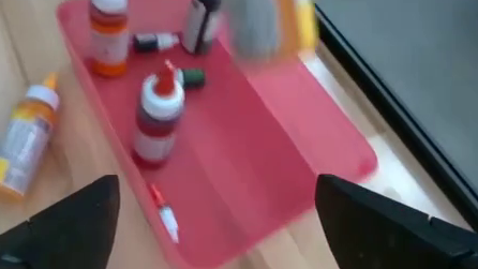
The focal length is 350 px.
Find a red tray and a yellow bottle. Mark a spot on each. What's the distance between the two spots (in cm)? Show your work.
Red tray: pixel (234, 180), depth ≈ 32.0 cm
Yellow bottle: pixel (8, 173), depth ≈ 25.1 cm
Offset in the image plane ≈ 17.2 cm
Depth offset = 32.0 − 25.1 = 6.9 cm
Distance = √(offset in the image plane² + depth offset²) = √(17.2² + 6.9²) = 18.5 cm
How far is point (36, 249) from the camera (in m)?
0.06
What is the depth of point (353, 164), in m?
0.31
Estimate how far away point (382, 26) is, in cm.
193.9
